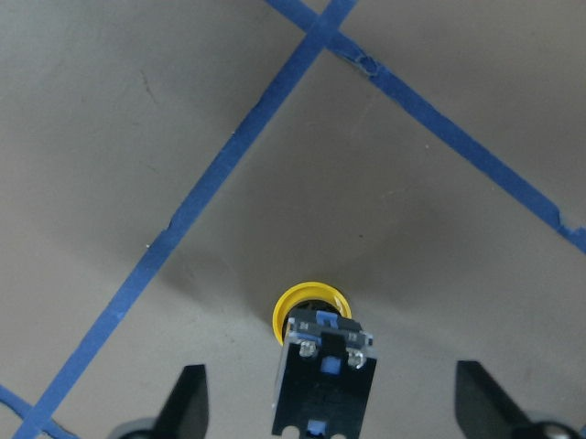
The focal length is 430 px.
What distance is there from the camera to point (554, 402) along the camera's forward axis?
0.752ft

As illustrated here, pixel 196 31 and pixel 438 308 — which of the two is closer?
pixel 196 31

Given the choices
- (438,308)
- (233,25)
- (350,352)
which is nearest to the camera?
(350,352)

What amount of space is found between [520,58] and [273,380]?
0.20 m

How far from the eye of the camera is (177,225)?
0.703 feet

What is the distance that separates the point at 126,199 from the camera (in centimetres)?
21.2

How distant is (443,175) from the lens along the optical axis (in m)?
0.21

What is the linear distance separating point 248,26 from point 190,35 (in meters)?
0.03

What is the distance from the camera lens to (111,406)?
23.0cm

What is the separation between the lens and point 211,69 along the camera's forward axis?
203 millimetres

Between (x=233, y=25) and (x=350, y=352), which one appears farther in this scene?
(x=233, y=25)

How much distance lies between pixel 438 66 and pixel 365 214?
3.07 inches

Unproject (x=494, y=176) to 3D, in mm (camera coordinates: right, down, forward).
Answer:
(95, -21, 210)

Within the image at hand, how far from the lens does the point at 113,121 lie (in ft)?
0.68

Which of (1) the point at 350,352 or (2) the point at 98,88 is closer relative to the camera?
(1) the point at 350,352

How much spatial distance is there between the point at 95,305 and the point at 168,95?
0.11m

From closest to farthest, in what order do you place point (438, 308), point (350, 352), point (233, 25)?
point (350, 352)
point (233, 25)
point (438, 308)

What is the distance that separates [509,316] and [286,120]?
0.499ft

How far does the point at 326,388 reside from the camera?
152mm

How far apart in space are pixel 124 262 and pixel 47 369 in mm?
75

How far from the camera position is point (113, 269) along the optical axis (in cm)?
21.8

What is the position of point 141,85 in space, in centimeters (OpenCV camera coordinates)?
(-7.6, -6.4, 20.4)

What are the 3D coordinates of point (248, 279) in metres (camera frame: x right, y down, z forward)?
(-0.026, 0.031, 0.218)
